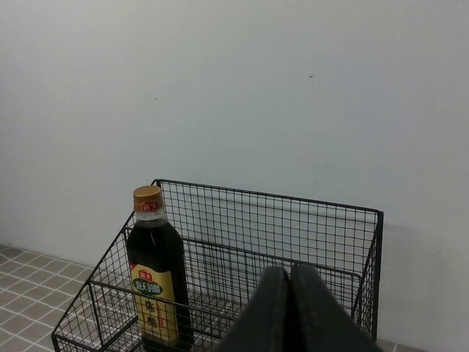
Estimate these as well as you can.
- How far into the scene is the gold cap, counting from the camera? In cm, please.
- 55.2cm
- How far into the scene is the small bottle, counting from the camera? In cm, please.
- 56.2cm
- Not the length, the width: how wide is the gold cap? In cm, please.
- 3.4cm
